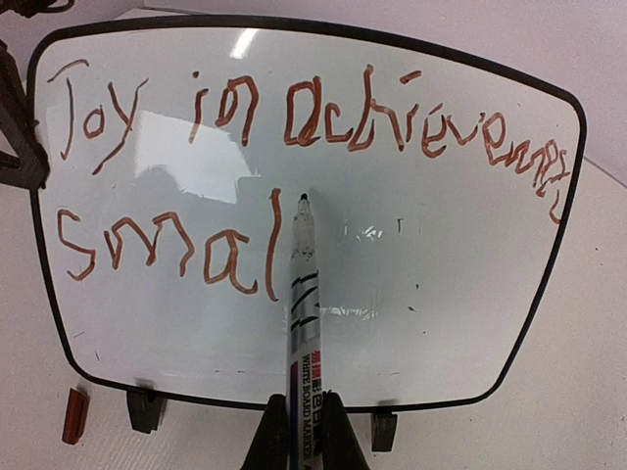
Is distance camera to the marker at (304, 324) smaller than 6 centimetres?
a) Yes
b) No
b
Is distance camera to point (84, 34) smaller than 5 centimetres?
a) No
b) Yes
a
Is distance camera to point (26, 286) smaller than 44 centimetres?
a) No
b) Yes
b
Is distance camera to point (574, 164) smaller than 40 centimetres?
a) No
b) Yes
b
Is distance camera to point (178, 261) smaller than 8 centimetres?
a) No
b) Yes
a
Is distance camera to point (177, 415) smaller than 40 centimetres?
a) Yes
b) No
a
